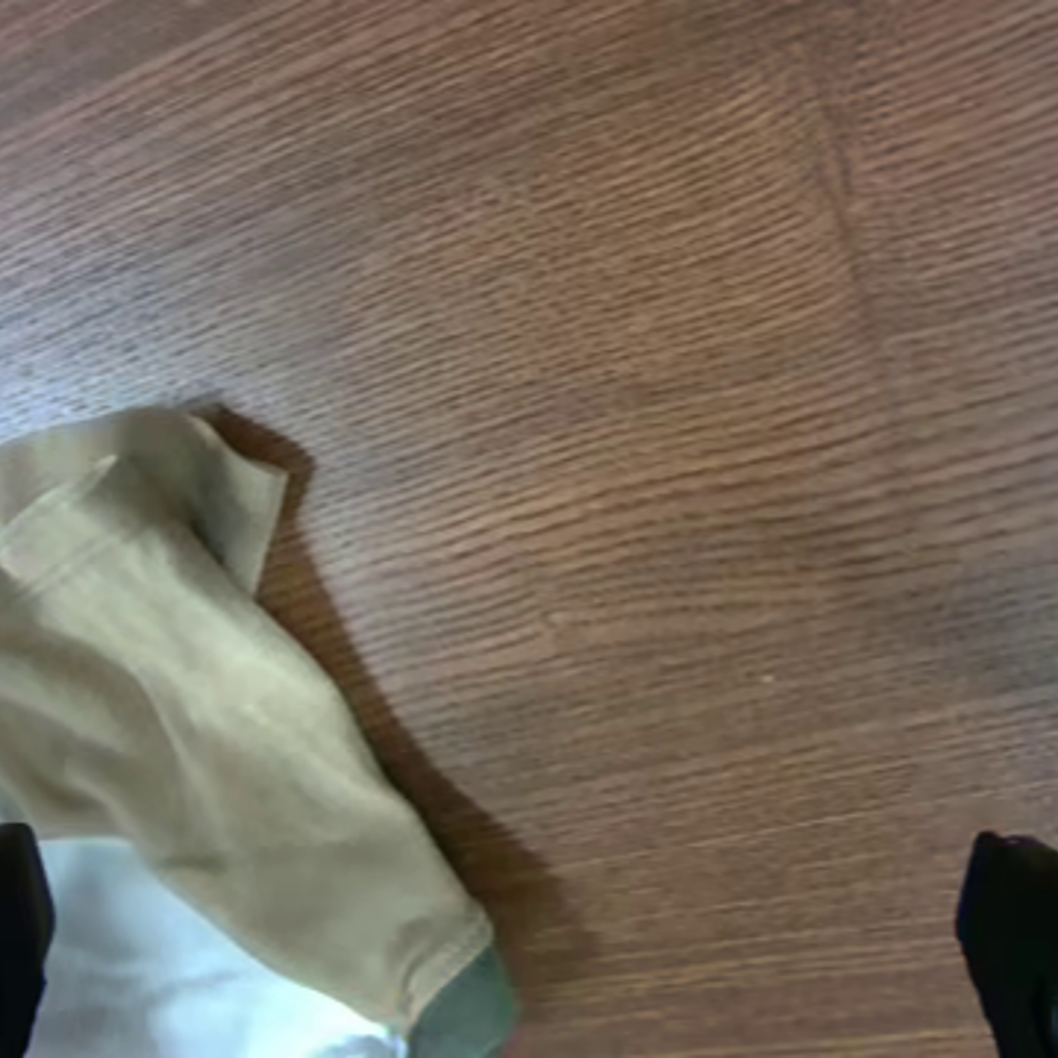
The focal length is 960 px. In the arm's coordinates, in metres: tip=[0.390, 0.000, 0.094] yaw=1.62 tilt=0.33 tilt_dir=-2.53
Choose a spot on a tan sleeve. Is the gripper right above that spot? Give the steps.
Tan sleeve: pixel (119, 686)
Where the gripper would land: (619, 623)
Error right in the picture ≈ -0.109 m
Error up in the picture ≈ -0.018 m
Picture right, in the arm's axes = (cos(yaw), sin(yaw)) = (cos(1.62), sin(1.62)) = (-0.049, 0.999)
Picture up, in the arm's axes = (-sin(yaw), cos(yaw)) = (-0.999, -0.049)
Move = error right * picture right + error up * picture up = -0.109 * (-0.049, 0.999) + (-0.018) * (-0.999, -0.049) = (0.023, -0.108) m
Goal = tip + move = (0.390, 0.000) + (0.023, -0.108) = (0.413, -0.108) m
Length of the move = sqrt(0.023^2 + (-0.108)^2) = 0.110 m
Lined up (within 0.02 m)? 0.110 >= 0.02, so no
